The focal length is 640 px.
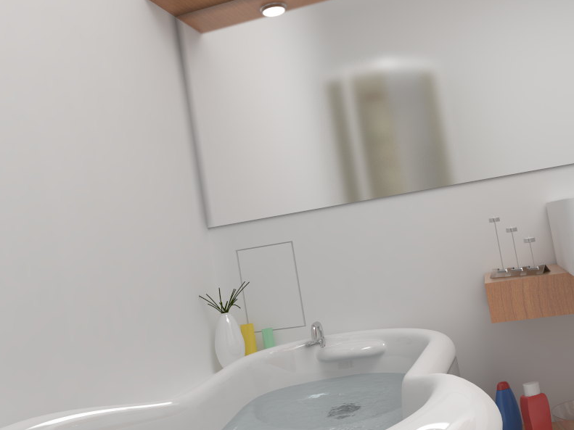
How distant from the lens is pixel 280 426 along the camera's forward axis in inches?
70.3

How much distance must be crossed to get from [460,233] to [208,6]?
1342 millimetres

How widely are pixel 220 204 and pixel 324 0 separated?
0.89 m

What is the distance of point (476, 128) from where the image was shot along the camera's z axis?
2301 millimetres

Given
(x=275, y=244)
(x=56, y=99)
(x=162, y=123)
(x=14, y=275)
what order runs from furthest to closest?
(x=275, y=244) → (x=162, y=123) → (x=56, y=99) → (x=14, y=275)

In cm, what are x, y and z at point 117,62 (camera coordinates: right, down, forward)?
(-56, -51, 214)

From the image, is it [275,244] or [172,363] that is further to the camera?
[275,244]

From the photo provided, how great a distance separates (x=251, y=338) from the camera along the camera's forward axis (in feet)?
8.28

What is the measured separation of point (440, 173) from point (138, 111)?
1.10 metres

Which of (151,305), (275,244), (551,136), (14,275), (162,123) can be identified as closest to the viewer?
(14,275)

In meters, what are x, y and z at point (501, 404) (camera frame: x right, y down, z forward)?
(0.71, 0.63, 2.14)

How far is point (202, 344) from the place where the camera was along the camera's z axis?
7.86ft

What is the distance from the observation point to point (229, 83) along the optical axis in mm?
2583

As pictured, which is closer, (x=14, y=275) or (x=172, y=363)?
(x=14, y=275)

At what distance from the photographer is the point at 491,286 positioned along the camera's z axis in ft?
6.41

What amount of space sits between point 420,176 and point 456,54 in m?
0.46

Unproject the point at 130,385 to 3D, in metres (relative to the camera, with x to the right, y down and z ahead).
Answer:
(-0.46, 0.50, 1.90)

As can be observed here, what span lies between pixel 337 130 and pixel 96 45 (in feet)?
3.02

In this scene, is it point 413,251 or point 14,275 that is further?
point 413,251

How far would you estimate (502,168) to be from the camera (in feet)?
7.46

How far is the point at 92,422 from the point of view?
4.73 ft

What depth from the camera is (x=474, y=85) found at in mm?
2303

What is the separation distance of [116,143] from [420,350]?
1187mm
